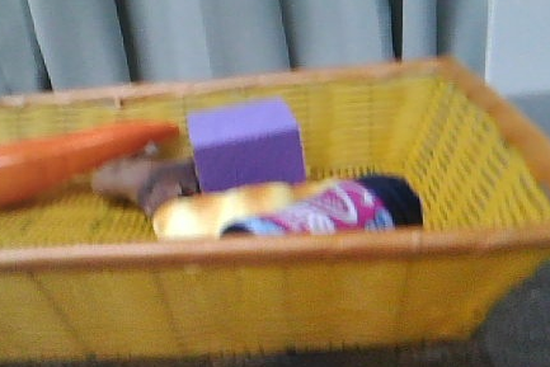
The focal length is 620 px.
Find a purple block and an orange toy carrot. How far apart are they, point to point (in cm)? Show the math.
Purple block: at (244, 144), depth: about 33.2 cm
Orange toy carrot: at (4, 175), depth: about 40.1 cm
Offset across the image: about 15.9 cm
Depth offset = 40.1 - 33.2 = 6.9 cm
Distance = sqrt(offset across the image^2 + depth offset^2) = sqrt(15.9^2 + 6.9^2) = 17.3 cm
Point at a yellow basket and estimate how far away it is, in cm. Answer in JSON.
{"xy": [66, 277], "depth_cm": 20.1}
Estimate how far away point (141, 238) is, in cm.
36.7
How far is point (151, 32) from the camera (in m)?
0.622
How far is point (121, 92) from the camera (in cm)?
45.1
